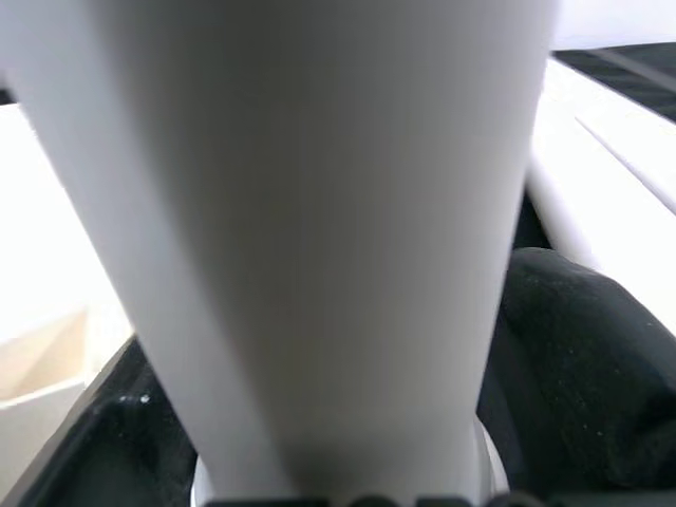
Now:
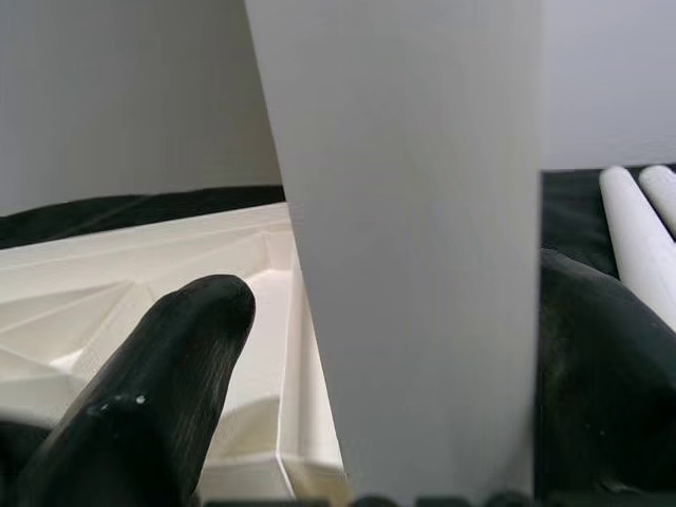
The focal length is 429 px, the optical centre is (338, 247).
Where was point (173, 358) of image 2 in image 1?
on the gripper
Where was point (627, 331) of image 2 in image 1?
on the gripper
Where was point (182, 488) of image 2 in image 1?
on the gripper
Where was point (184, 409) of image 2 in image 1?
on the gripper
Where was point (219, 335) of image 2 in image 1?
on the gripper
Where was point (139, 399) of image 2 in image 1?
on the gripper
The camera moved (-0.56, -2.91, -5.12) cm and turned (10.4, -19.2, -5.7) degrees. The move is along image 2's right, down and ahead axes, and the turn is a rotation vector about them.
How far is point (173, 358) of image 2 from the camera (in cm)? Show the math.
In image 1: it moves with the camera, so can't triangulate
Estimated depth ≈ 6.5 cm
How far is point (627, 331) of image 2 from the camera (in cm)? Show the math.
In image 1: it moves with the camera, so can't triangulate
Estimated depth ≈ 6.1 cm
